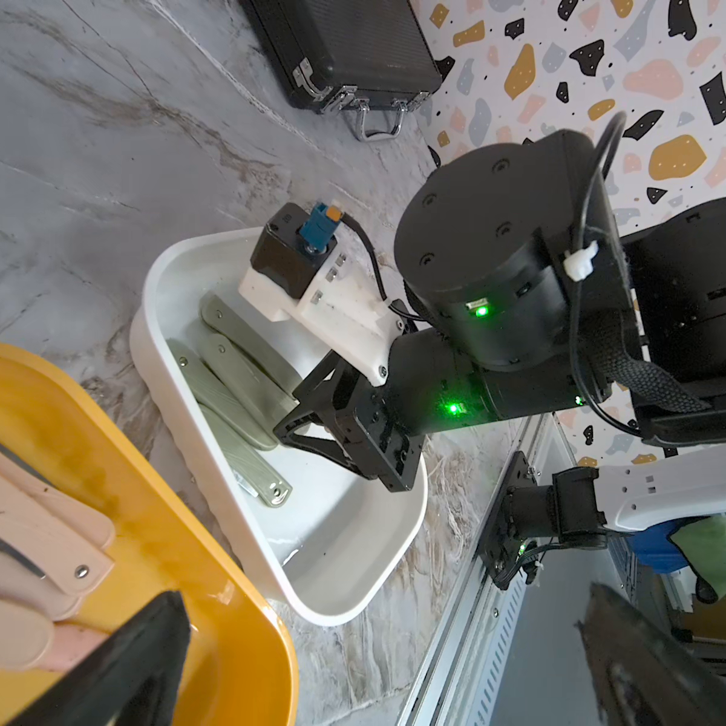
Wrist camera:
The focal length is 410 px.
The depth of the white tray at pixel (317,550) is 0.324 m.
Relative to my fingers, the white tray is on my left.
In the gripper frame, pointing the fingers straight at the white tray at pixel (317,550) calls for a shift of 0.054 m to the left and 0.173 m down.
